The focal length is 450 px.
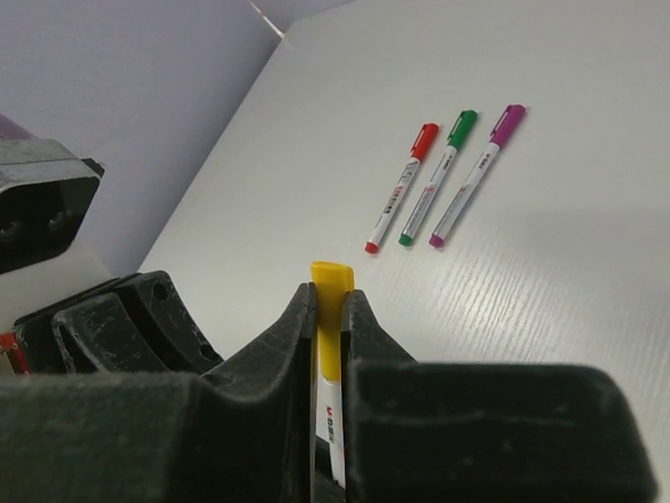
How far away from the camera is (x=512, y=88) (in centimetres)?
39.2

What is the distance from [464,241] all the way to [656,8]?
238 millimetres

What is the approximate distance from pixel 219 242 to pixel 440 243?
328mm

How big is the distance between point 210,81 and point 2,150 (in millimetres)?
700

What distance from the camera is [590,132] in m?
0.323

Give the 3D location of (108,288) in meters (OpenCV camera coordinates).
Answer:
(-0.090, 0.015, 0.182)

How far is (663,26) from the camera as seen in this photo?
32.4 cm

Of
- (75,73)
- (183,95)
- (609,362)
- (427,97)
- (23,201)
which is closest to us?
(23,201)

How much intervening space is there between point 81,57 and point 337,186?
0.462 m

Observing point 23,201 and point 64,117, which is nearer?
point 23,201

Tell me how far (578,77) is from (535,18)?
0.104 meters

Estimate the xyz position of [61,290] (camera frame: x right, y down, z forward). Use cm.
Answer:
(-10.5, 1.5, 17.6)

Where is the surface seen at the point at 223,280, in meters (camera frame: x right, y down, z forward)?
(-0.131, 0.034, 0.541)

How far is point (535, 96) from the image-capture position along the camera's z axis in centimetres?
37.1

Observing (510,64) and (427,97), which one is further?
(427,97)

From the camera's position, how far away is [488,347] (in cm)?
29.7

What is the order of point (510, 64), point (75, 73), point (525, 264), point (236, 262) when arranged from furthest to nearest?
point (75, 73) > point (236, 262) > point (510, 64) > point (525, 264)

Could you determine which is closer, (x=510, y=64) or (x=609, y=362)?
(x=609, y=362)

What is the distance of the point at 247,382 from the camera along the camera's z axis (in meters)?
0.077

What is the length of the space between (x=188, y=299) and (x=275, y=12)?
54.9 centimetres

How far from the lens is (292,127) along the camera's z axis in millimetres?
615

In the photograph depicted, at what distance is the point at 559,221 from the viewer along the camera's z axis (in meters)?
0.306

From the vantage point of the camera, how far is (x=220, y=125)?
32.03 inches
